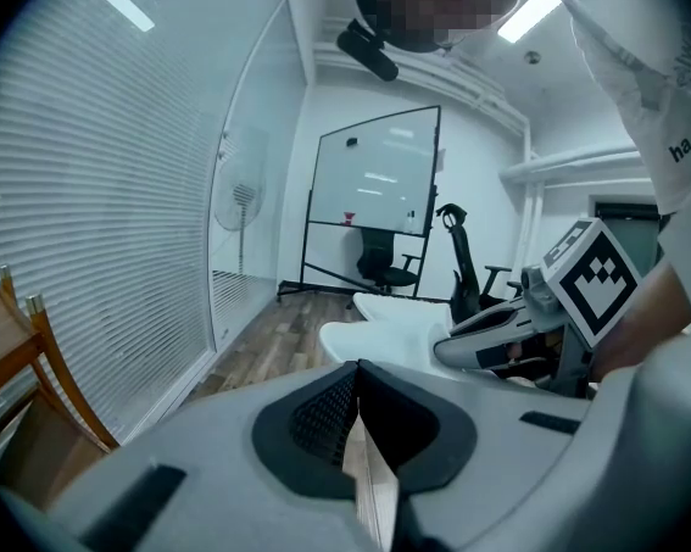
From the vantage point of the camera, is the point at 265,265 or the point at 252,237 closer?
the point at 252,237

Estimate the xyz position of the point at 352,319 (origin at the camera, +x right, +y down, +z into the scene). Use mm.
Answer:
(67, 408, 1682)

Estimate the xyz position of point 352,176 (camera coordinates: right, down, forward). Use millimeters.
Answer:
(56, -800, 1363)

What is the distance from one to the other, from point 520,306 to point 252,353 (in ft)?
4.054

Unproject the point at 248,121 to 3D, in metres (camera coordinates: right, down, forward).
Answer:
(-0.557, -0.872, 0.789)

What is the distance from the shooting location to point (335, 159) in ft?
4.788

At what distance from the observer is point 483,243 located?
2139 millimetres

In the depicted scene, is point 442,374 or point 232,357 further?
point 232,357

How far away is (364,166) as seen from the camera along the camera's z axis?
4.196ft

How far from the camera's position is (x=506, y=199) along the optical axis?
2003 millimetres

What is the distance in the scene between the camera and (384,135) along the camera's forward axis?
1.136m

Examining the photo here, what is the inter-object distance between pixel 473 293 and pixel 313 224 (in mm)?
1703

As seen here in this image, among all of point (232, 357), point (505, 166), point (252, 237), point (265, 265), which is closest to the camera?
point (232, 357)

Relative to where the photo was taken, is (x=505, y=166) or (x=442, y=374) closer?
(x=442, y=374)

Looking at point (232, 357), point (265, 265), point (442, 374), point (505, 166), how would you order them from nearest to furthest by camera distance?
point (442, 374), point (232, 357), point (265, 265), point (505, 166)

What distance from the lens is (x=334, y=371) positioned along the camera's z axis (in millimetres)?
93

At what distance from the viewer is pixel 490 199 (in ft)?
6.571

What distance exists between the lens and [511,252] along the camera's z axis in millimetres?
2172

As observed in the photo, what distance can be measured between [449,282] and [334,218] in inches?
68.71

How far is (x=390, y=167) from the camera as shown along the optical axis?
114.5 cm

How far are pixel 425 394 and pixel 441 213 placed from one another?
4.620ft

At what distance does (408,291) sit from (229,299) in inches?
76.47

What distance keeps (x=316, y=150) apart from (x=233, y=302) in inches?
67.94
